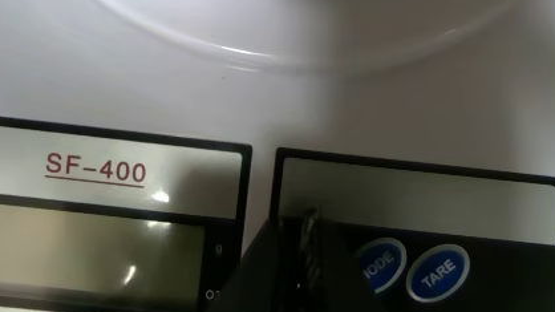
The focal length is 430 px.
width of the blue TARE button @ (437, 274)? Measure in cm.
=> approx. 1.1 centimeters
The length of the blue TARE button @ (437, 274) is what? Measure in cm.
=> approx. 1.6 centimeters
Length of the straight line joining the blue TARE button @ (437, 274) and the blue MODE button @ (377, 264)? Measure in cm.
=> approx. 1.4 centimeters
